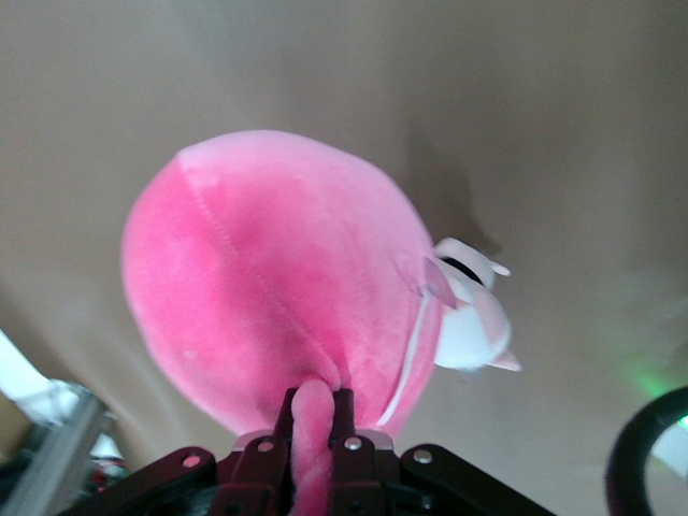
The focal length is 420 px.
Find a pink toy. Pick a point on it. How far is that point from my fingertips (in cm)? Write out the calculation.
Where the fingertips would meet: at (319, 411), depth ~ 16.4 cm
Pink toy: at (283, 269), depth ~ 17.2 cm
Ahead = object depth - fingertip depth = 17.2 - 16.4 = 0.8 cm
Right of the fingertips ~ -1.5 cm
Down from the fingertips ~ -5.6 cm
Total distance = sqrt(ahead**2 + right**2 + down**2) = sqrt(0.8**2 + (-1.5)**2 + (-5.6)**2) = 5.9 cm
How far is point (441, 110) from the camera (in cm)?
50.0
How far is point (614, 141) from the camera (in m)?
0.55
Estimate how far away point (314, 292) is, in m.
0.17
